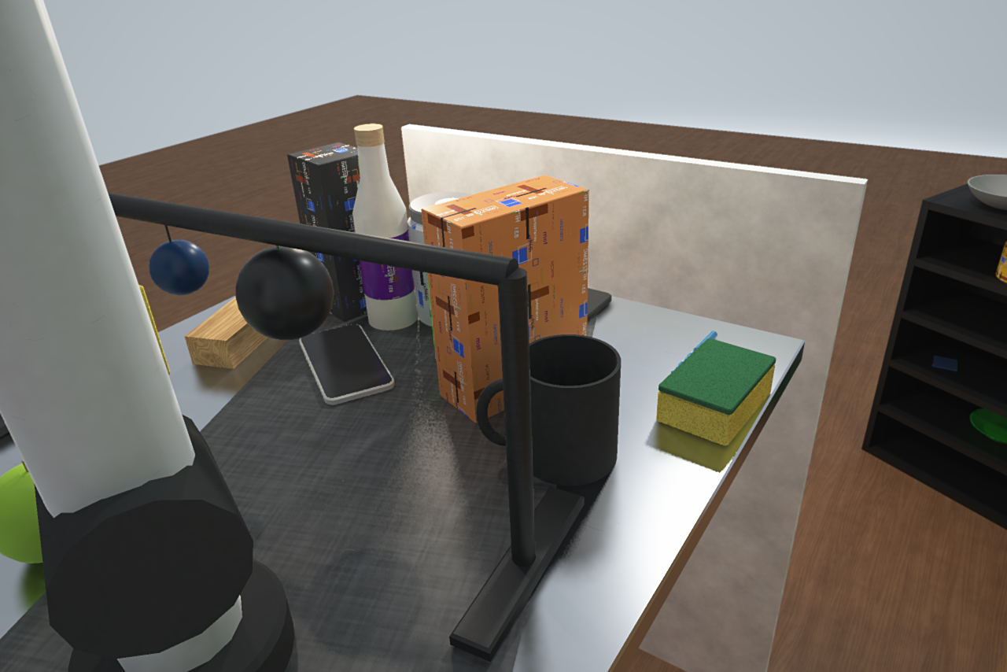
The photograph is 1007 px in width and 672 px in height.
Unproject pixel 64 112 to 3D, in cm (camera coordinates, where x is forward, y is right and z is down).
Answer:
(30.3, -18.3, -9.3)

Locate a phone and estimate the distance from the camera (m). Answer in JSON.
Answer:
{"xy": [345, 364], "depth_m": 0.783}

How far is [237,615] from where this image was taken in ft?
1.494

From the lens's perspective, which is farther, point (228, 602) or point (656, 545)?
point (656, 545)

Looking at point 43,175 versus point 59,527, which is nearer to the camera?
point 43,175

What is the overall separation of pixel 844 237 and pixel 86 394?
2.688 feet

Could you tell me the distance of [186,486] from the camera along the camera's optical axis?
37.7 centimetres

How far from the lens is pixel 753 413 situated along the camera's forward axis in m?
0.686

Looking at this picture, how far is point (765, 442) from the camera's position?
1058mm

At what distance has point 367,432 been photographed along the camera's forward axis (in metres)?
0.688

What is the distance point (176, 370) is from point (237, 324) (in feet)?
0.268

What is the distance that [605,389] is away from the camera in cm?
57.3

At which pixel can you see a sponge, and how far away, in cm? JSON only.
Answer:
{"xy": [715, 390], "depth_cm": 65.5}

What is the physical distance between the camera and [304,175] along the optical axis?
82.6cm

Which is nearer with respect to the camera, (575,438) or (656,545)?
(656,545)

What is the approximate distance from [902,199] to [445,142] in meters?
3.180

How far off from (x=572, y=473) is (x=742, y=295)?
0.489 metres

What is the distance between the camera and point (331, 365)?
2.568 ft

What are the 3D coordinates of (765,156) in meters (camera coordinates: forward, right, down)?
(4.289, 1.541, -1.055)
